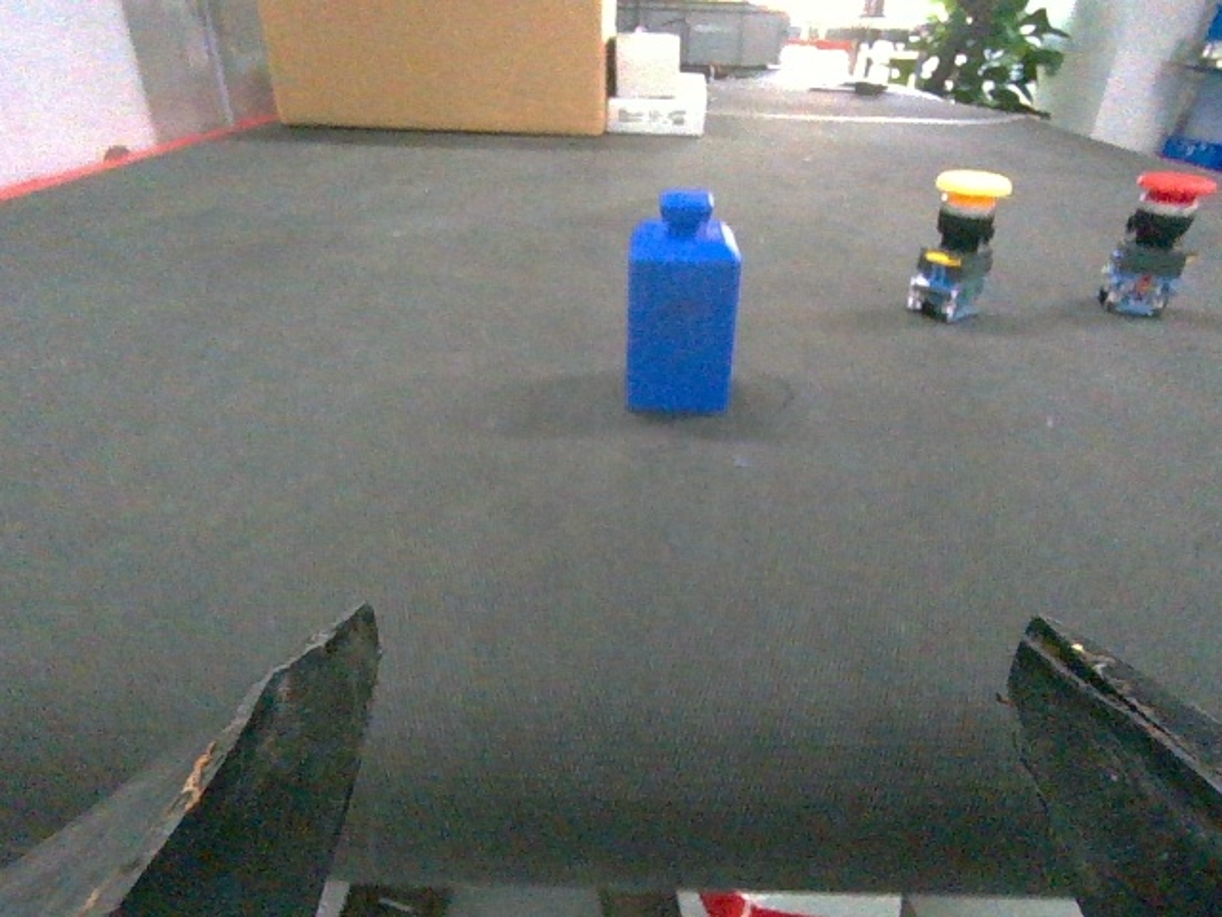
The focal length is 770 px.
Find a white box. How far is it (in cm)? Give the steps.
Pixel: (646, 56)
Endpoints: (615, 64), (678, 64)
Span in the image = 678 - 615 = 63 px
True span ~ 8.9 cm
Depth = focal length * true span / span in the image = 770 * 8.9 / 63 = 108.8 cm
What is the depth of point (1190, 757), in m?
0.071
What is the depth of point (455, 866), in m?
0.195
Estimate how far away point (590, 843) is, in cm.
19.6
